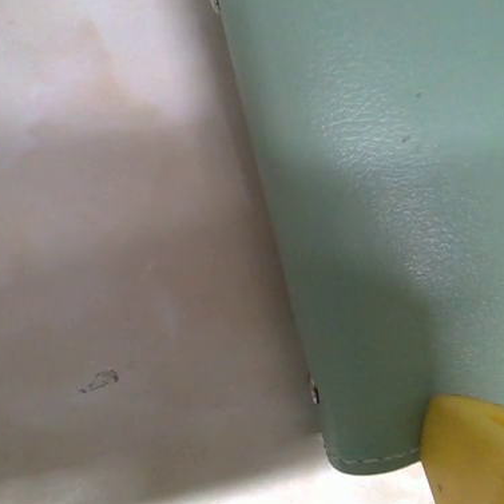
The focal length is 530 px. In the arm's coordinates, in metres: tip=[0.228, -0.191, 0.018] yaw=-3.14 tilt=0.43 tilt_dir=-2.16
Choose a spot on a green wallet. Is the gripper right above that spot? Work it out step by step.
Green wallet: pixel (424, 47)
Spot straight below the gripper: (179, 399)
Error right in the picture ≈ 0.035 m
Error up in the picture ≈ 0.064 m
Picture right, in the arm's axes = (cos(yaw), sin(yaw)) = (cos(-3.14), sin(-3.14)) = (-1.000, -0.002)
Picture up, in the arm's axes = (-sin(yaw), cos(yaw)) = (0.002, -1.000)
Move = error right · picture right + error up · picture up = 0.035 · (-1.000, -0.002) + 0.064 · (0.002, -1.000) = (-0.035, -0.064) m
Target = tip + move = (0.228, -0.191) + (-0.035, -0.064) = (0.193, -0.255) m
Distance to move = √((-0.035)² + (-0.064)²) = 0.073 m
Lined up (within 0.02 m)? 0.073 ≥ 0.02, so no
